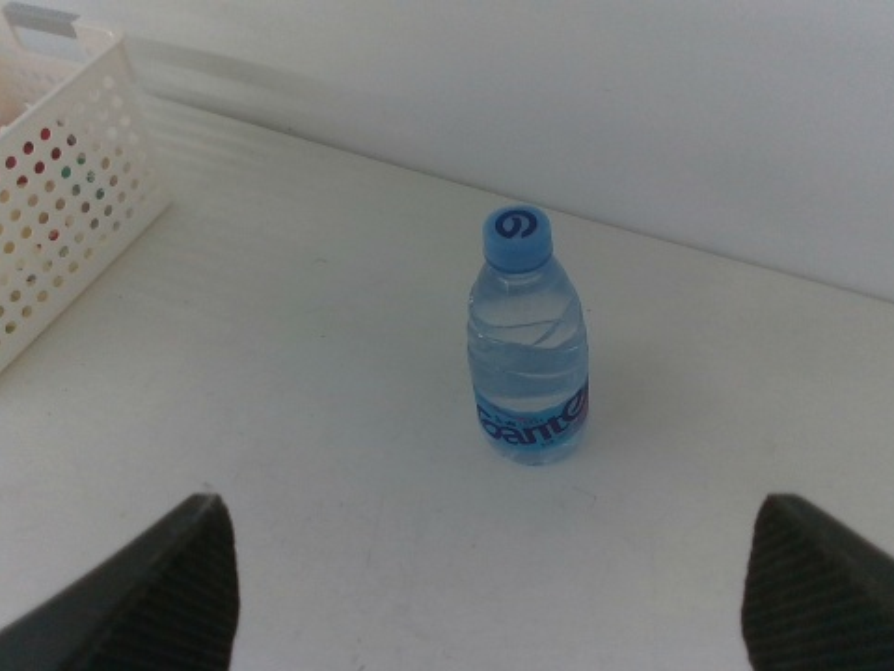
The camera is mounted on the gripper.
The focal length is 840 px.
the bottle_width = 2 inches
